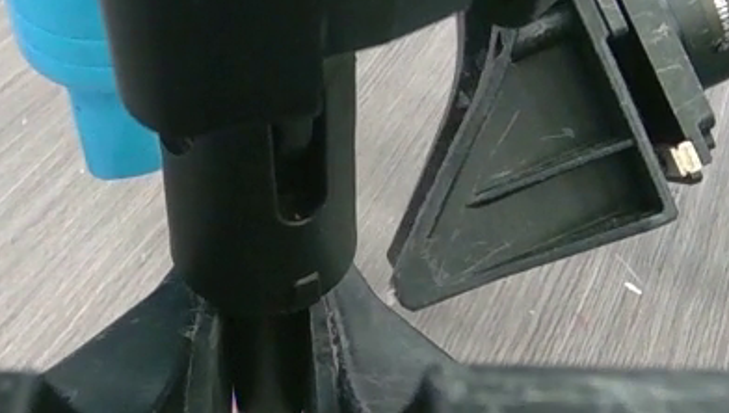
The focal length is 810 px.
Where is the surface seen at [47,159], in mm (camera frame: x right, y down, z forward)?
(-179, -26, 435)

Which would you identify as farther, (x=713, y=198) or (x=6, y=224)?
(x=713, y=198)

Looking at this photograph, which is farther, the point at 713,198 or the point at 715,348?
the point at 713,198

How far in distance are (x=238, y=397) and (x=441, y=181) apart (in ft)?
0.430

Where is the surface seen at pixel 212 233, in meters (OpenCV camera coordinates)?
(-0.018, 0.003, 0.094)

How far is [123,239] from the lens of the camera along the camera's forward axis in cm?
40.3

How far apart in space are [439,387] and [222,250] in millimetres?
61

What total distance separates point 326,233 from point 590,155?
0.150 m

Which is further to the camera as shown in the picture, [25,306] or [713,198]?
[713,198]

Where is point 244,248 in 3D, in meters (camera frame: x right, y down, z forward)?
(-0.014, 0.005, 0.095)

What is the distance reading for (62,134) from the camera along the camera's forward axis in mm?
447

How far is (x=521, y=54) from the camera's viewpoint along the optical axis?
228 millimetres

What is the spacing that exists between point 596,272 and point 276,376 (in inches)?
12.94

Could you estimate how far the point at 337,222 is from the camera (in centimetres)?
9.9

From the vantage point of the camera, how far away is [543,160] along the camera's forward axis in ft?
0.772

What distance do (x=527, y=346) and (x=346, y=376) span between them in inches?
12.34

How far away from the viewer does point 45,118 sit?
45.5cm

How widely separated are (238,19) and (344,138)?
0.102 ft

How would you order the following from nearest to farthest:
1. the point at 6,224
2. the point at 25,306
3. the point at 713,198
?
1. the point at 25,306
2. the point at 6,224
3. the point at 713,198

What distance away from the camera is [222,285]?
3.91 inches

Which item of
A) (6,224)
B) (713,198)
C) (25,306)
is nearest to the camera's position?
(25,306)

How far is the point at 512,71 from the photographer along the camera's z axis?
0.230 meters

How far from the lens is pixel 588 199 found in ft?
0.779
